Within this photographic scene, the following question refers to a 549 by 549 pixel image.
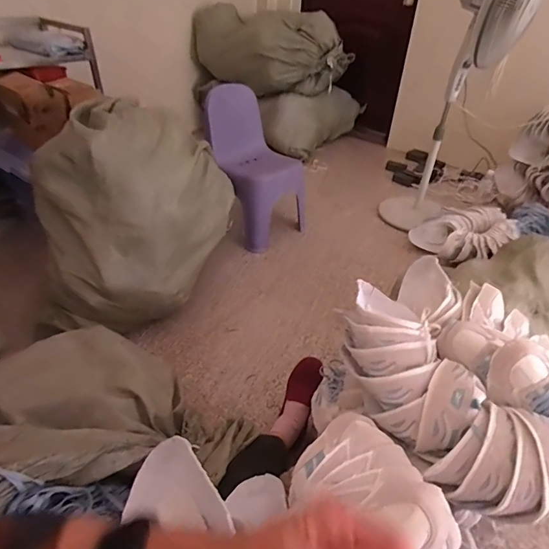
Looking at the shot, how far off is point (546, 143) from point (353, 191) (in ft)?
2.945

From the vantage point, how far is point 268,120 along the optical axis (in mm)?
2243

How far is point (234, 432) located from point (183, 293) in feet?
2.064

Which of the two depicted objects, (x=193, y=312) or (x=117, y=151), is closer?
(x=117, y=151)

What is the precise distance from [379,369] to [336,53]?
1932 millimetres

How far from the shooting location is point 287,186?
5.655 ft

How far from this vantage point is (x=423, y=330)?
2.333 feet

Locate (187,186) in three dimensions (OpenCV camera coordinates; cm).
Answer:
(-25.2, -25.3, 119.9)

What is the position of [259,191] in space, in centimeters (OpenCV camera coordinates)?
(-6.1, -33.3, 167.0)

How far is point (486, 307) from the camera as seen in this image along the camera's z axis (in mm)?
763

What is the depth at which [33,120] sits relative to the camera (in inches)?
54.01

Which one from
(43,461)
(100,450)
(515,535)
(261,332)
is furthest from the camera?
(261,332)

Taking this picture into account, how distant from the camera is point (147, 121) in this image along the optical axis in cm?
111.6

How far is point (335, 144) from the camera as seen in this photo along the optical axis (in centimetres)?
259.6

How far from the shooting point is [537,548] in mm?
862

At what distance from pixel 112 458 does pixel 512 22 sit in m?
1.753

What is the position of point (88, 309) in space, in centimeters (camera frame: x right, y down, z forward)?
(-58.2, 11.0, 127.7)

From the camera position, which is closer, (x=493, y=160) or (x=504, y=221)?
(x=504, y=221)

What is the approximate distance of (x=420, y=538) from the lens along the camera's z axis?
41.3 cm

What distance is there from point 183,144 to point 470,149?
177.9 cm

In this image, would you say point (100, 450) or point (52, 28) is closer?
point (100, 450)

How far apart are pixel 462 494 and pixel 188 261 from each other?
100.1 cm

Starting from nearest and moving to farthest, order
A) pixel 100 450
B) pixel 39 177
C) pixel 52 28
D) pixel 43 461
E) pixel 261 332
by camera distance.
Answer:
1. pixel 43 461
2. pixel 100 450
3. pixel 39 177
4. pixel 261 332
5. pixel 52 28
